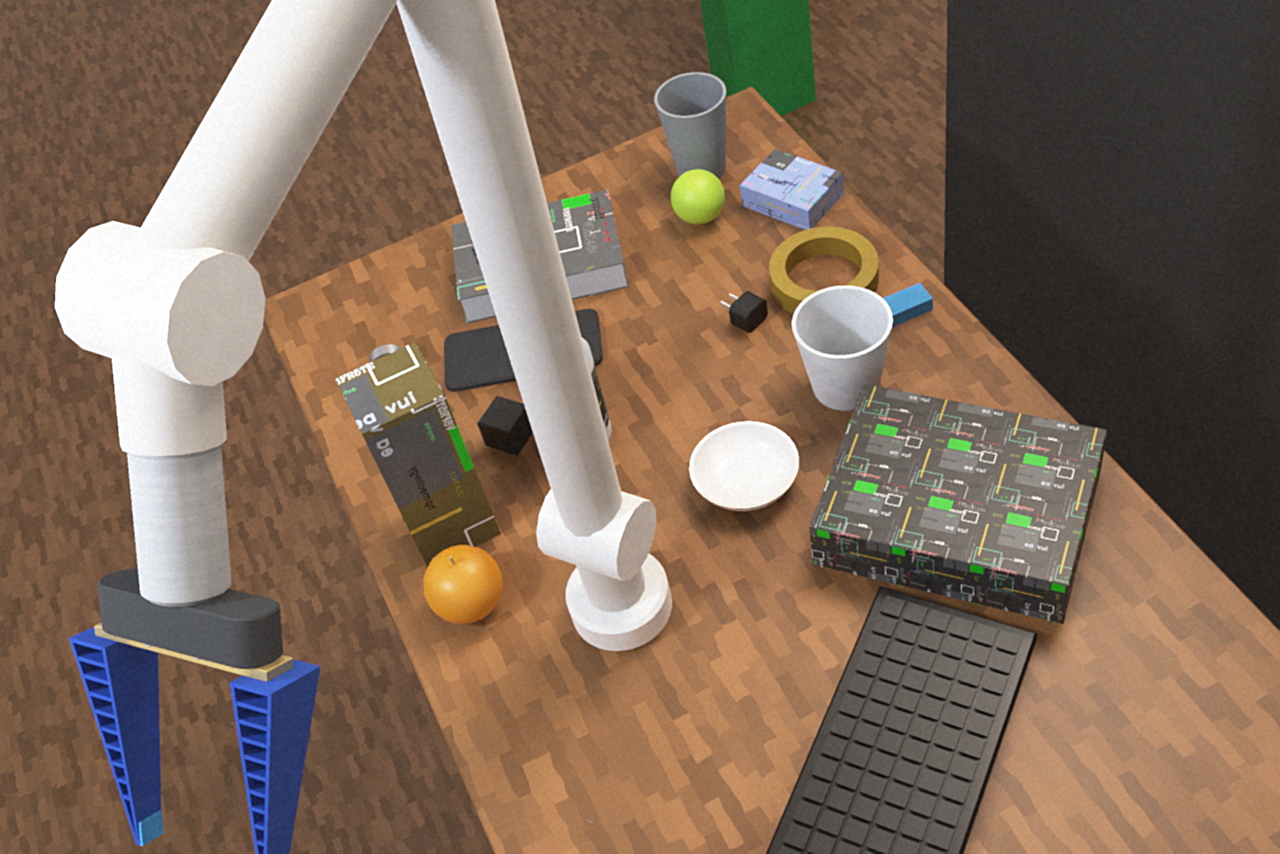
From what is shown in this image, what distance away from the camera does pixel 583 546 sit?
106.6 cm

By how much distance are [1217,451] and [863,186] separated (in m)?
1.170

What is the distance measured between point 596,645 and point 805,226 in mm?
524

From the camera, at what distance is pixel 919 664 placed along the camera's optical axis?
3.578 feet

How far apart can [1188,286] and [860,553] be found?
1.901ft

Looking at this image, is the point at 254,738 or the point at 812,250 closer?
the point at 254,738

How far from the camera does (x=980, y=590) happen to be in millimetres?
1119

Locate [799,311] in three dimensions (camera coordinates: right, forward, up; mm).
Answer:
(144, 1257, 104)

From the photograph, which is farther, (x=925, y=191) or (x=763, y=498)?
(x=925, y=191)

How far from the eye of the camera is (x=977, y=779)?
102.7 centimetres

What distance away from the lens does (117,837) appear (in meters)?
1.986

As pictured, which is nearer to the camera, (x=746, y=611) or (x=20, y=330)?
(x=746, y=611)

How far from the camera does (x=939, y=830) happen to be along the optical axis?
100.4 centimetres

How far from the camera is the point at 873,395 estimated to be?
121.9 cm

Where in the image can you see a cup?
(840, 334)

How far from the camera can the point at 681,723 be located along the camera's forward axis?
1.110 meters

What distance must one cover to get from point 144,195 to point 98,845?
1.475 meters

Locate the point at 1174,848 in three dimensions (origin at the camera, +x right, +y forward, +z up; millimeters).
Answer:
(378, 986, -298)

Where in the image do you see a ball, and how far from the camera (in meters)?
(697, 196), 1.436 meters
